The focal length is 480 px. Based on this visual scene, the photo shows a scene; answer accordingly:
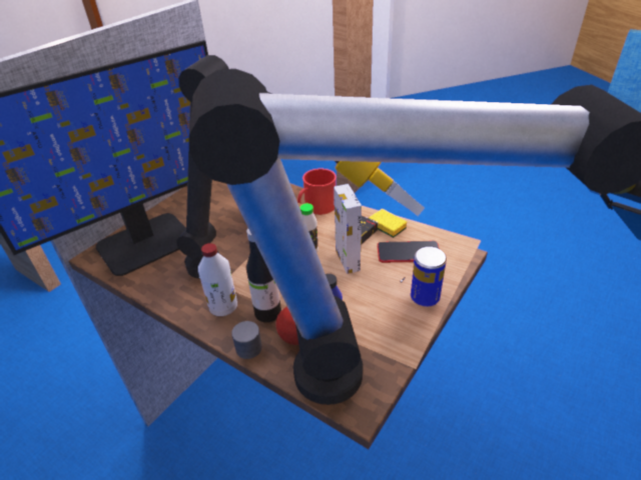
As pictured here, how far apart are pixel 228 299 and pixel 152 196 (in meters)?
0.369

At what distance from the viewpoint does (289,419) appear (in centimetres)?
172.2

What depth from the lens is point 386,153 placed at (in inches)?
22.63

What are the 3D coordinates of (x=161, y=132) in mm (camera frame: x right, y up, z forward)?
(-377, 256, 1142)

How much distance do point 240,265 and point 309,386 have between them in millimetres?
415

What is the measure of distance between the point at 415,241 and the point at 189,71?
0.679 meters

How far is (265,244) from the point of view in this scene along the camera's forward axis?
2.171ft

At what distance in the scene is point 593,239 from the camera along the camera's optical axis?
7.922 ft

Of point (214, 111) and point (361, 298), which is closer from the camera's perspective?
point (214, 111)

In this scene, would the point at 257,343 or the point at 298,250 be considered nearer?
the point at 298,250

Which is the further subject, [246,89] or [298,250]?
[298,250]

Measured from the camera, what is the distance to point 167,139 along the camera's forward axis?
3.806ft

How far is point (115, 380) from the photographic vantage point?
188.2 cm

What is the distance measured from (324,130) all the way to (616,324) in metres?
1.949

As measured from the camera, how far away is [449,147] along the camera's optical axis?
572mm

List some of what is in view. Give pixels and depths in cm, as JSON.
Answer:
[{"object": "phone", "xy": [402, 250], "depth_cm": 119.2}, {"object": "bottle", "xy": [261, 285], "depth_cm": 96.8}, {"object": "cylinder", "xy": [246, 339], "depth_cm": 93.7}, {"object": "sponge", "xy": [389, 223], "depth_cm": 125.2}]

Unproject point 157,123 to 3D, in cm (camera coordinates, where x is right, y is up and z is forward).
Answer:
(-38.1, 27.3, 112.5)

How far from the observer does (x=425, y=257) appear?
0.999 metres
